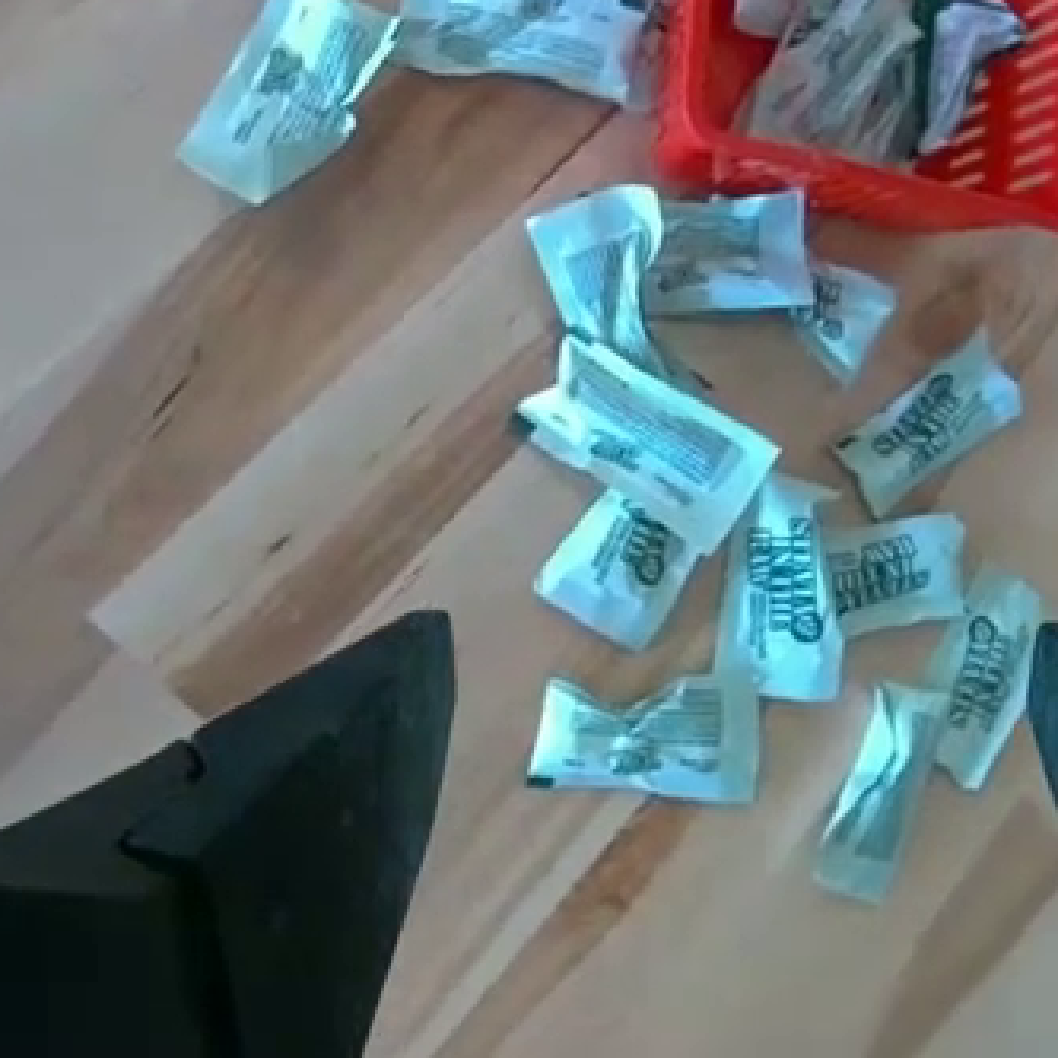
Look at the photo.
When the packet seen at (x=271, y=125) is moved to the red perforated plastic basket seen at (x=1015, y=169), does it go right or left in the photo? Right
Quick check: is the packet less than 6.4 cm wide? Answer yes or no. Yes
